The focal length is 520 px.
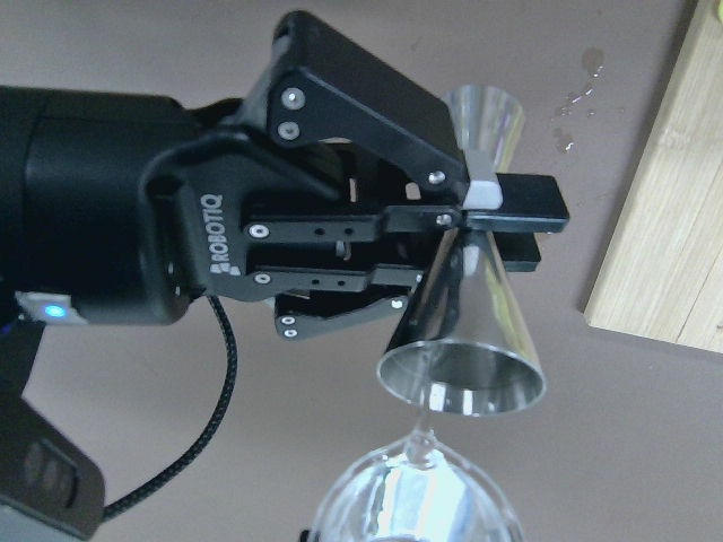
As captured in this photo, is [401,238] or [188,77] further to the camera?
[188,77]

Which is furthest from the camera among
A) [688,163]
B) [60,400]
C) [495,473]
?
[60,400]

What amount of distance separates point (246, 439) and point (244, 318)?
14.7cm

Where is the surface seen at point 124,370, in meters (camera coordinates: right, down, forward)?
(-0.239, 0.102, 0.525)

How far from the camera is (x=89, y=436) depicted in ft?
1.904

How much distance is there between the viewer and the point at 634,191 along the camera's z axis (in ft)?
1.127

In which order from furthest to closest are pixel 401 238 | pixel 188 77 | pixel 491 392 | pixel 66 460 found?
1. pixel 188 77
2. pixel 401 238
3. pixel 491 392
4. pixel 66 460

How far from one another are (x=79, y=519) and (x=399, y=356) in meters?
0.096

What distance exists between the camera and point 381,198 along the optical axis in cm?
15.9

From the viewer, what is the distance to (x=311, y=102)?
0.123m

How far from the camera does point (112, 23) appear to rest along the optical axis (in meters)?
0.374

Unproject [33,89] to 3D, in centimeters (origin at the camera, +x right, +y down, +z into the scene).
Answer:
(-9.4, -5.1, 14.9)

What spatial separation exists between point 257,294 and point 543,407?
13.36 inches

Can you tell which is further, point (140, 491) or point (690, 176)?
point (690, 176)

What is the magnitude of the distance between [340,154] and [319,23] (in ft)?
0.145

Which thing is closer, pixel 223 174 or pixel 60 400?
pixel 223 174

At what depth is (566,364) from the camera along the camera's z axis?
0.425m

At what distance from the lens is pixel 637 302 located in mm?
372

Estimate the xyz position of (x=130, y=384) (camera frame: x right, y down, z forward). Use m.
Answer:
(-0.236, 0.117, 0.531)

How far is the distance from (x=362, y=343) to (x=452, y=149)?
32.7cm

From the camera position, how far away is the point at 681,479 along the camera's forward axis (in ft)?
1.482

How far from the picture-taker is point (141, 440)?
566 millimetres

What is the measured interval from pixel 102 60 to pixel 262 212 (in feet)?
1.046
